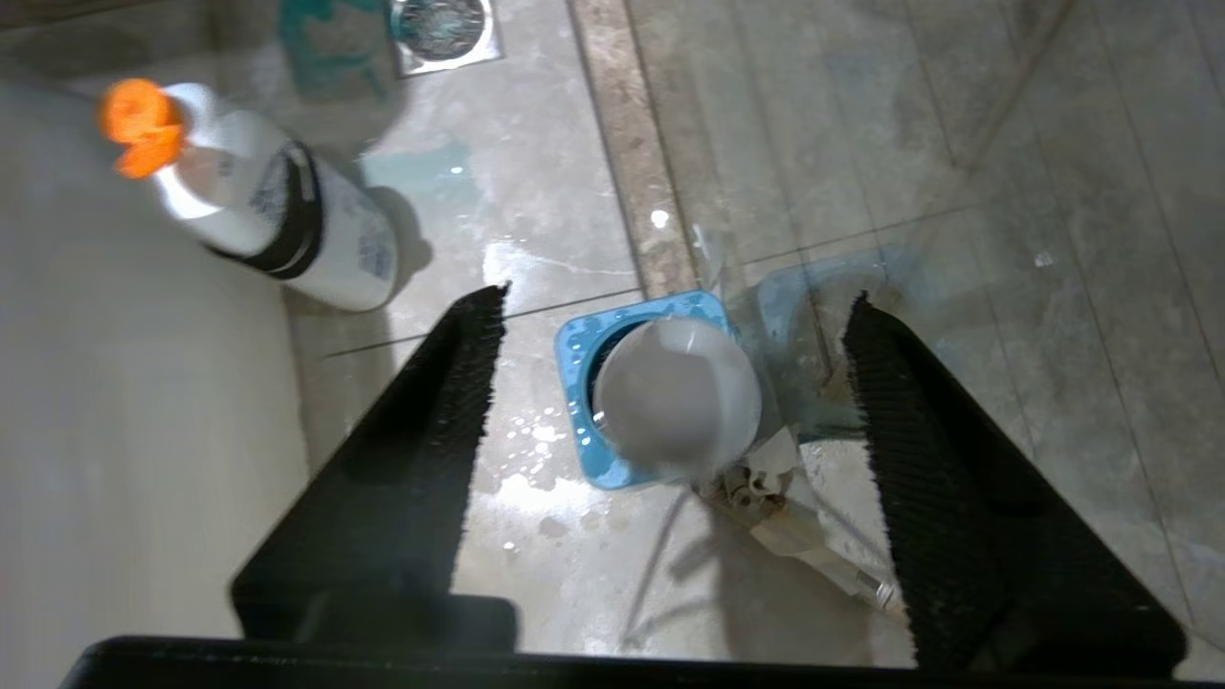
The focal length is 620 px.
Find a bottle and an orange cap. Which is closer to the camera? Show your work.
Bottle: pixel (270, 207), depth ~ 34.4 cm
Orange cap: pixel (142, 121), depth ~ 27.4 cm
Comparison: 27.4 < 34.4
Closer: orange cap
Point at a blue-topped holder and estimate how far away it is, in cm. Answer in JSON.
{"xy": [589, 336], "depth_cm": 35.4}
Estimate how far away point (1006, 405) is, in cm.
51.2
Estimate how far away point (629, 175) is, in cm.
50.7
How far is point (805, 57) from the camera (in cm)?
55.2
